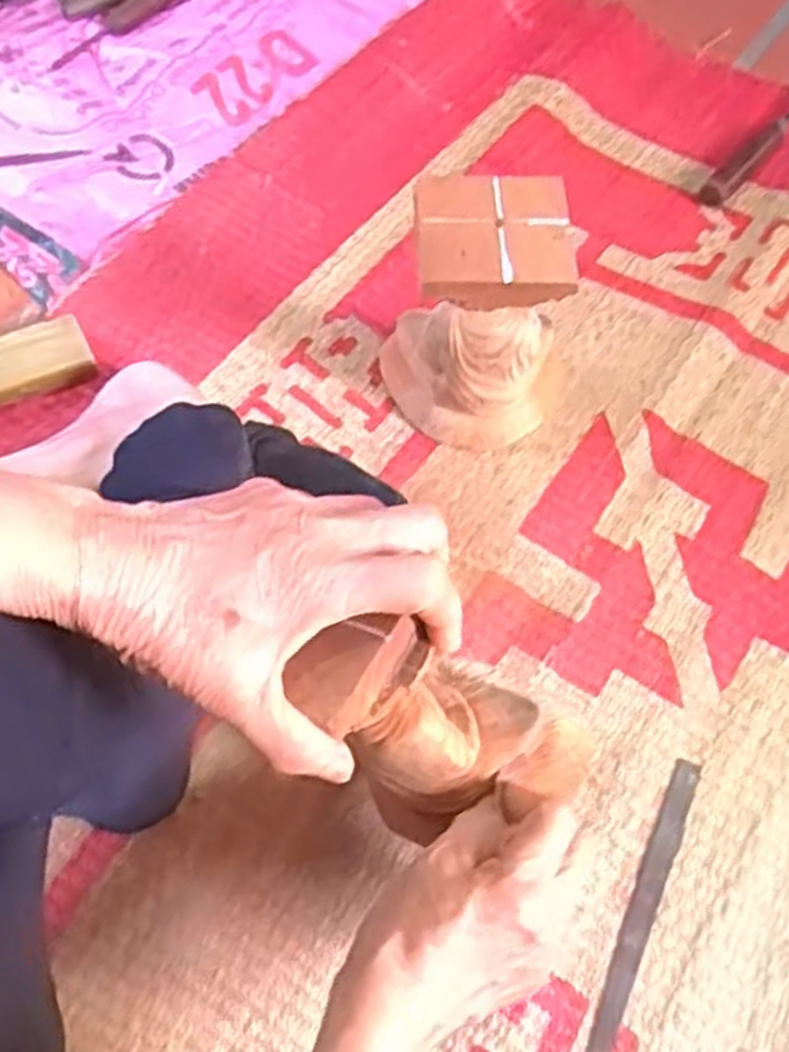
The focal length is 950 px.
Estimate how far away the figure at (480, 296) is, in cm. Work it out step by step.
Opposite edges: (509, 176), (453, 447)
Physical size: about 16.0 cm
Size in pixels = sqrt((509 - 453)^2 + (447 - 176)^2) = 277 px
Depth = focal length * physical size / size in pixels = 950 * 16.0 / 277 = 54.9 cm
